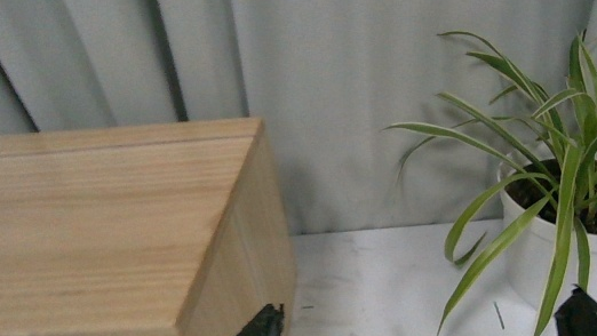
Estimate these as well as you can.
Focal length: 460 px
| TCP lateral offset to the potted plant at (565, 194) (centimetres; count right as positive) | 15.5 |
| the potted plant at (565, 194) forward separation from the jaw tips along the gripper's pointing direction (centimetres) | 25.2 |
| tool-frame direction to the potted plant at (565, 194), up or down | down |
